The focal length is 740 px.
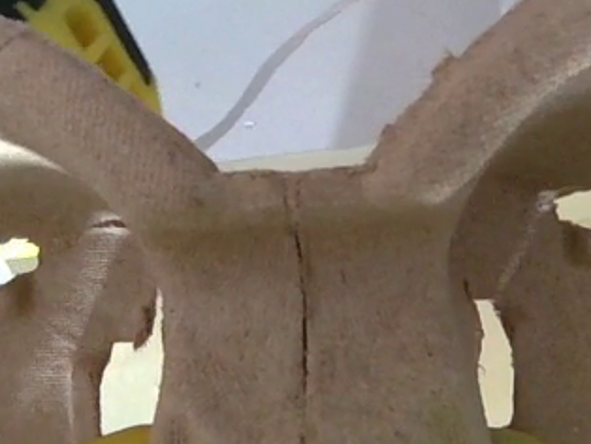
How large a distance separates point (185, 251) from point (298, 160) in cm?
40.4

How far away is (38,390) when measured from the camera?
0.098m

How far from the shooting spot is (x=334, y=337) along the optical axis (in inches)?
2.65

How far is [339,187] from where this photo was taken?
0.069 meters

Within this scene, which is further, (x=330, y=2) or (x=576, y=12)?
(x=330, y=2)

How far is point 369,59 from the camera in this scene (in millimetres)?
473

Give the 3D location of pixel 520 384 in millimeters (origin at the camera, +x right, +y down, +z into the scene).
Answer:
(29, 21, 94)

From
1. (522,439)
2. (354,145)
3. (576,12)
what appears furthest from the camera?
(354,145)

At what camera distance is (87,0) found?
17.1 cm

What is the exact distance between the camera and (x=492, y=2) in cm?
45.9

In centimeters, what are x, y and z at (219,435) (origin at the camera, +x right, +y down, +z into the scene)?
(-0.7, 1.9, 6.6)

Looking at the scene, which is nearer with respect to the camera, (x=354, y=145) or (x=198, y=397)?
(x=198, y=397)

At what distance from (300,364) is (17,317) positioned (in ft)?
0.158

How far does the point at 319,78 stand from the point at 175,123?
102 millimetres

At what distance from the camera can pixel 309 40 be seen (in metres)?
0.487

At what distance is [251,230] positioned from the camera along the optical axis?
69 mm

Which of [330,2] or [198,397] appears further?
[330,2]

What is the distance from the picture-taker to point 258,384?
67mm

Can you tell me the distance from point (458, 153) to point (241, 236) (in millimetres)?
21

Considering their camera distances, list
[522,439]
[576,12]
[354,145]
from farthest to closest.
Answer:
[354,145] > [522,439] > [576,12]

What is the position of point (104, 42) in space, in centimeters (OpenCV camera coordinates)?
(-4.6, -4.3, 17.6)
